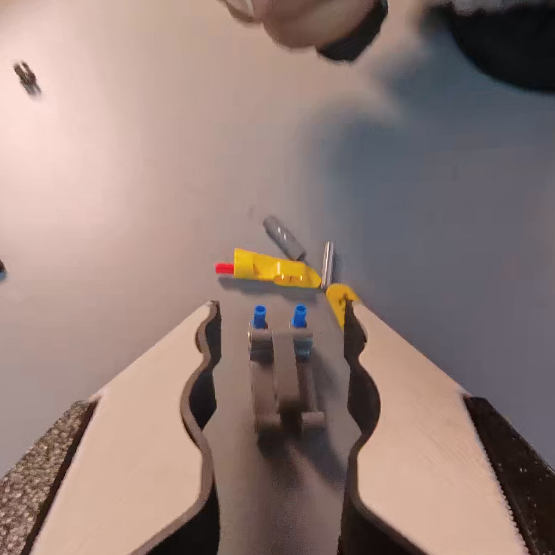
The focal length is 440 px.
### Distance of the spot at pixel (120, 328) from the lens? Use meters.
0.173

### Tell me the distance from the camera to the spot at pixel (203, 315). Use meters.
0.127

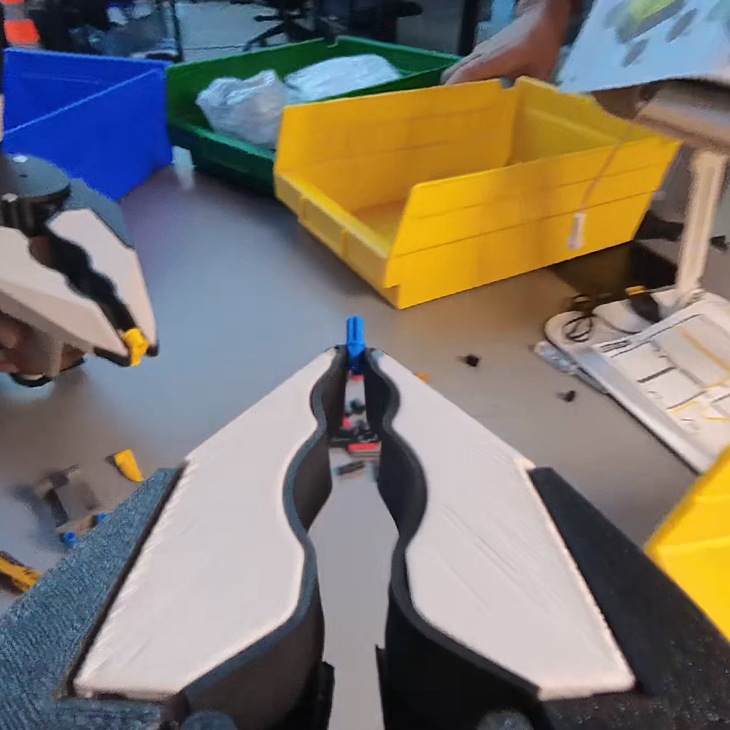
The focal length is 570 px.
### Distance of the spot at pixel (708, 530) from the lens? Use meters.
0.222

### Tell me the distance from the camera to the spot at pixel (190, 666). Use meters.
0.063

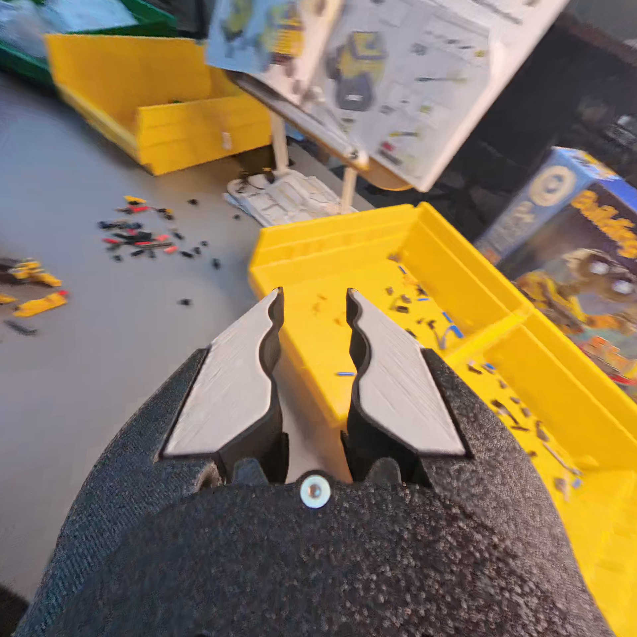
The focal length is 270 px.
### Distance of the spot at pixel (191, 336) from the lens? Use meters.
0.310

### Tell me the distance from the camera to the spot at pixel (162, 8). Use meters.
2.711

